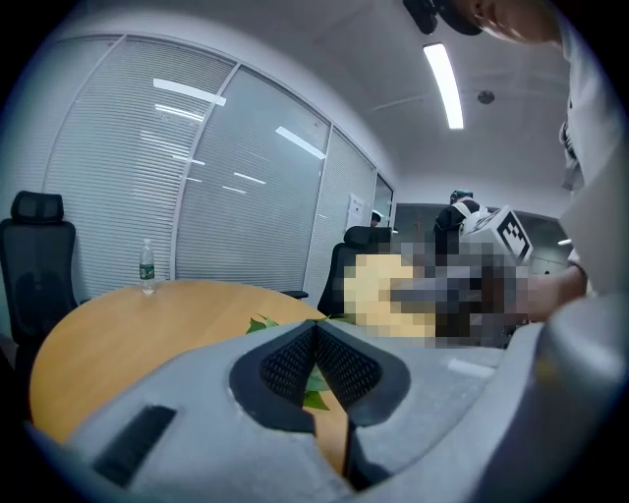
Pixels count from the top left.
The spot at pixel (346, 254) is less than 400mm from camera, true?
no
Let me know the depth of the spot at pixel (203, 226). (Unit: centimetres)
81.1cm
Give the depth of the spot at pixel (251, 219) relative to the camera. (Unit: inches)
40.3in
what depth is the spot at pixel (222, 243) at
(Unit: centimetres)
90.9cm
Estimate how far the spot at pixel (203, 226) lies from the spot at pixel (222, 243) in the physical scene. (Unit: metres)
0.165m
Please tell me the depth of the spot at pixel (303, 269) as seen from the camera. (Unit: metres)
1.436m
